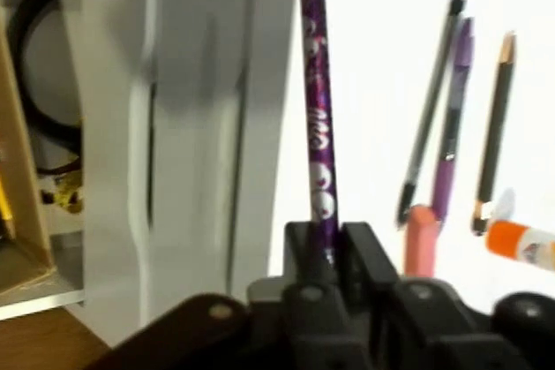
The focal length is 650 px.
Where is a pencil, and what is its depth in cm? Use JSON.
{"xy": [506, 61], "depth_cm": 43.8}
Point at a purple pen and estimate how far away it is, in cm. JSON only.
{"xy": [463, 45], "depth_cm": 40.4}
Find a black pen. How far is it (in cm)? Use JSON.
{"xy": [455, 1], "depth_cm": 39.2}
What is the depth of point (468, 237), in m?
0.473
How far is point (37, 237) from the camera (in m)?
0.481
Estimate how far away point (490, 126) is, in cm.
45.2
